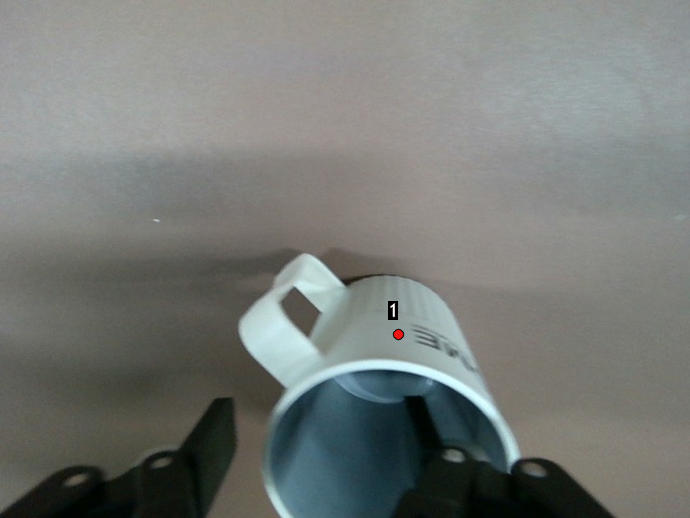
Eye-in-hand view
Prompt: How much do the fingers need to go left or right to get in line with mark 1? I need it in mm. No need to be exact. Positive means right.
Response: 28

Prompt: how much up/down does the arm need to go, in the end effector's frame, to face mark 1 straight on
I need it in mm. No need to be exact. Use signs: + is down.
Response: -37

